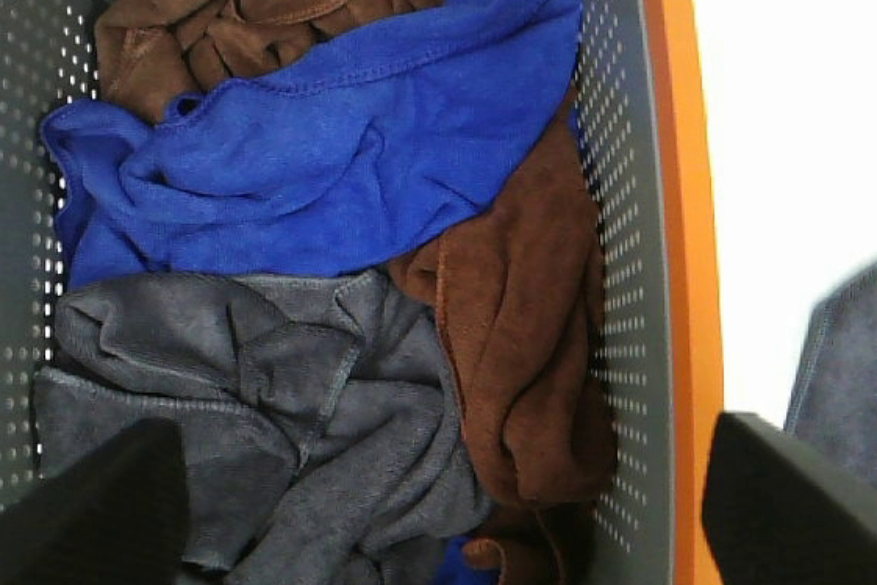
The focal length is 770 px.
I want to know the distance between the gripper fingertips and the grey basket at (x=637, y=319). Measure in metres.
approximately 0.178 m
